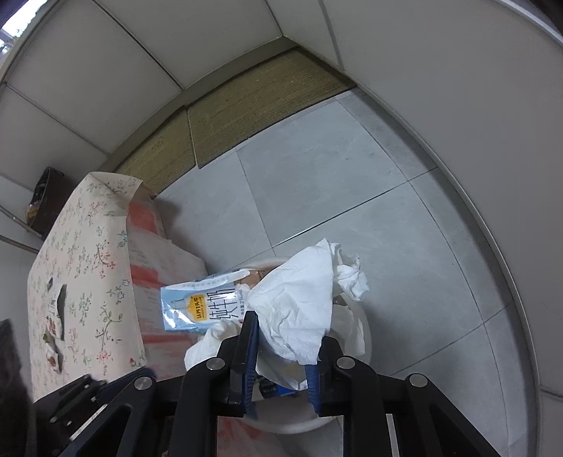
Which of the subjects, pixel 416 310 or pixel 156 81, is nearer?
pixel 416 310

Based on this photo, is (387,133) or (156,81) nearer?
(387,133)

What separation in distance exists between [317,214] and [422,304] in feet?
0.813

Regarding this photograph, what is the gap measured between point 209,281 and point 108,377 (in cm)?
17.0

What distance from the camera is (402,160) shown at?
1.403 ft

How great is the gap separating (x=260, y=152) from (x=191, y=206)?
21.8cm

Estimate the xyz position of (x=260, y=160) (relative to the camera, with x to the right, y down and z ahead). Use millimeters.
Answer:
(-50, -162, 551)

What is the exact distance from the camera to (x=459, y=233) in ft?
1.116

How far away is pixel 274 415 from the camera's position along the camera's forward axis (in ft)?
0.644

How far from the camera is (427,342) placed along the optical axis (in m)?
0.298

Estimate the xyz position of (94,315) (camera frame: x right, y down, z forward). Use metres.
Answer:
(-0.232, 0.099, 0.215)

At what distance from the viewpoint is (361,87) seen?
45.3 centimetres

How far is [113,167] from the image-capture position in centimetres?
81.6

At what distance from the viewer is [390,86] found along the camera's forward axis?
32.8 centimetres

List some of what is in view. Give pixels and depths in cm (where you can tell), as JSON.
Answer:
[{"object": "carton", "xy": [199, 303], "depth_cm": 22.6}, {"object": "bin", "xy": [367, 334]}, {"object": "crumpled white tissue", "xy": [300, 303], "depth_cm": 10.5}]

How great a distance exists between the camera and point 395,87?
317 mm

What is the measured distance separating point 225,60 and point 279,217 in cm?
63.3

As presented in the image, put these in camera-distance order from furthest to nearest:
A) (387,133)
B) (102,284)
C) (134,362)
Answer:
(387,133)
(102,284)
(134,362)
